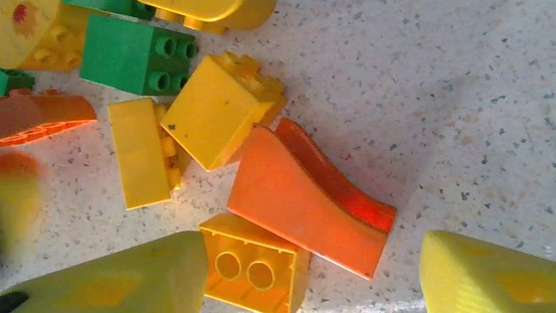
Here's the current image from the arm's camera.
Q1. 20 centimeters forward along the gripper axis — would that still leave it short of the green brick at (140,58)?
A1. no

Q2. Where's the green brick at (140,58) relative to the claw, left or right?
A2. Left, judging by the image.

